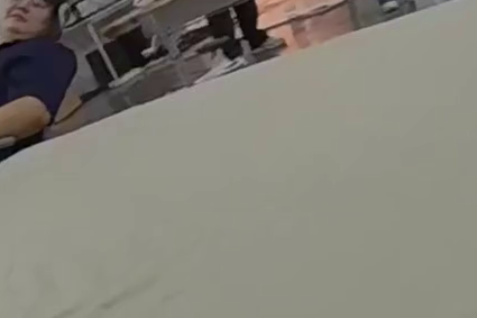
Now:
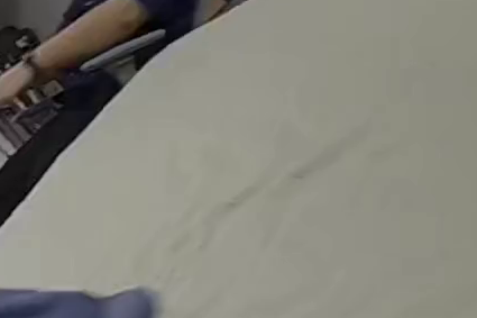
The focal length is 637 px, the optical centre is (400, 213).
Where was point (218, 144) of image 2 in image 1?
[49, 264]
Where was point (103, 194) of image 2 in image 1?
out of view
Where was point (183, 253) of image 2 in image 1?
out of view
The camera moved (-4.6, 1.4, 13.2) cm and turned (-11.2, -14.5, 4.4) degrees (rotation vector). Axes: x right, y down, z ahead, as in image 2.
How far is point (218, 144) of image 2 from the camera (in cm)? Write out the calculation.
In image 1: (49, 264)
Lens distortion: too large to triangulate
Estimated depth ≈ 65.3 cm
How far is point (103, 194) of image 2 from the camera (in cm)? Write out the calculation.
In image 1: out of view, so can't triangulate
Estimated depth ≈ 78.0 cm
